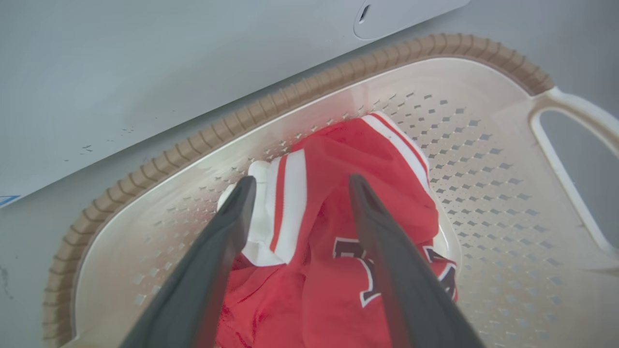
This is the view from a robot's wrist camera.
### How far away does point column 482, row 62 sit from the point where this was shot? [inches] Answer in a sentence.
Point column 482, row 62 lies at roughly 5.6 inches from the camera.

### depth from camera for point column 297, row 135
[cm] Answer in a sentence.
The camera sees point column 297, row 135 at a depth of 15.7 centimeters.

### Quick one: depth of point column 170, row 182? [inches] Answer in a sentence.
From the lens, point column 170, row 182 is about 5.1 inches away.

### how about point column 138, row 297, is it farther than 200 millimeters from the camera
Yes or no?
no

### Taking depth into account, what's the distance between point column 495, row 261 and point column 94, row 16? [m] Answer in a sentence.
A straight line from point column 495, row 261 to point column 94, row 16 would be 0.355 meters long.

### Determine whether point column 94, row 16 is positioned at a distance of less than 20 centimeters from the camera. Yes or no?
yes

